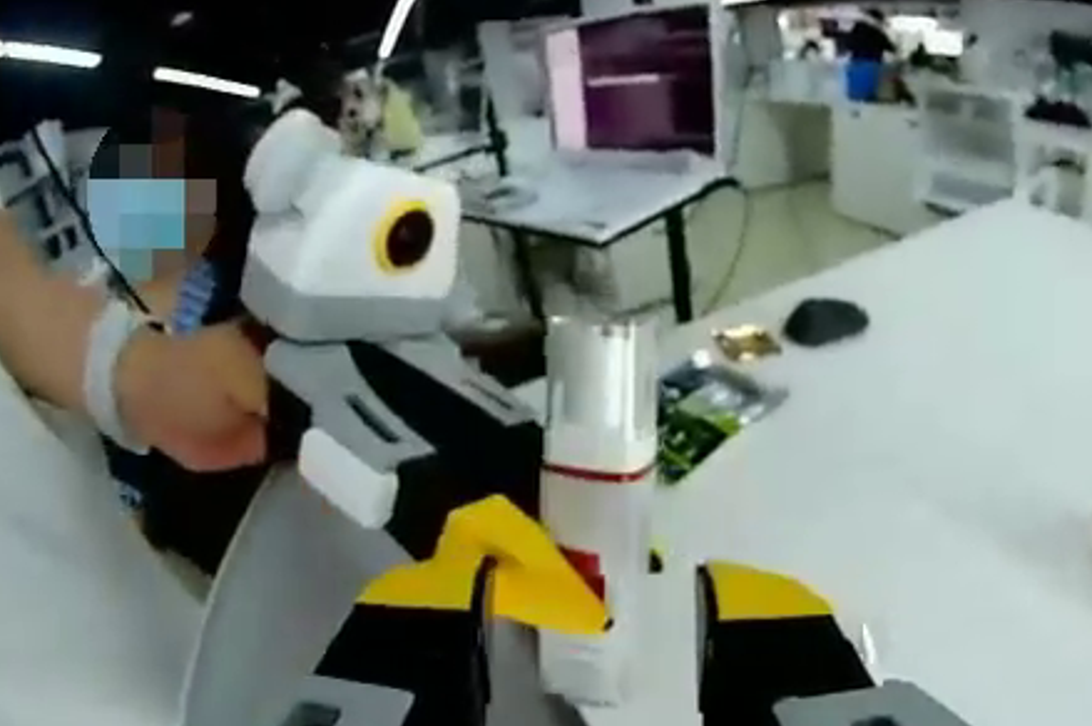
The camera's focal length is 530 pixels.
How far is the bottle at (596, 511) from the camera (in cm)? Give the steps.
Physical span ≈ 3.0 cm
Edge pixels: (541, 509), (651, 513)
Apparent span = √((651 - 541)² + (513 - 509)²) = 110 px
Distance = focal length · physical span / apparent span = 530 · 3.0 / 110 = 14.5 cm
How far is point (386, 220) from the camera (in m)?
0.17
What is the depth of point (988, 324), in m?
0.50
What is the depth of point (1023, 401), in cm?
37.6
